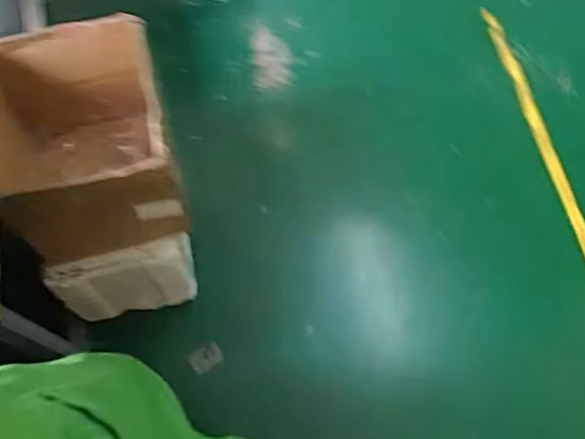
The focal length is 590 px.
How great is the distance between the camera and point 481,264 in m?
1.687

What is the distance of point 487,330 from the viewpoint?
1.609 m

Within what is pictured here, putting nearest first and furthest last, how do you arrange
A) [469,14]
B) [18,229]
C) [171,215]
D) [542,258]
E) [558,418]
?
[18,229] < [171,215] < [558,418] < [542,258] < [469,14]

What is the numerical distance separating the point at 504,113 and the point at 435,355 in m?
0.776

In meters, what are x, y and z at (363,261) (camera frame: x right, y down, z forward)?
(0.200, 0.119, 1.644)

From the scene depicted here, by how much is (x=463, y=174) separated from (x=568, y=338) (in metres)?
0.543

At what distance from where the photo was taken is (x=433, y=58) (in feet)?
6.118

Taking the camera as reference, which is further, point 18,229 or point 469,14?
point 469,14

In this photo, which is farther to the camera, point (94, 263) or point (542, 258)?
point (542, 258)

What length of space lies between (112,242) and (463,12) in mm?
1407

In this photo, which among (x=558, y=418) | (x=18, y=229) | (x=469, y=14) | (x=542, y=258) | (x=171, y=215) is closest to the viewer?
(x=18, y=229)

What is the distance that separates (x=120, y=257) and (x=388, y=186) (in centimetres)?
81.9

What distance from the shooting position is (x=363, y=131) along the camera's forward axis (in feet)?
5.755

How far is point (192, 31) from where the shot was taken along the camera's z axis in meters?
1.791

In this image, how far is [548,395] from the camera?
58.85 inches

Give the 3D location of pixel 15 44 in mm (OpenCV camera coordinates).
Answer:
(-482, -305, 1034)

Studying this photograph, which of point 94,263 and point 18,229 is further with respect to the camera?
point 94,263

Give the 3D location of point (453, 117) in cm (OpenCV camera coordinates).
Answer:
(49.4, -31.2, 179.7)

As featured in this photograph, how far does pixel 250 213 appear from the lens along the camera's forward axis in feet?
5.408

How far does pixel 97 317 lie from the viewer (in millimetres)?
1451

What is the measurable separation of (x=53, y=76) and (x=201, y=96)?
1.938 feet

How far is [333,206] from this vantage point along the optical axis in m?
1.679

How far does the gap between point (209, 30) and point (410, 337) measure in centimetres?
108.3
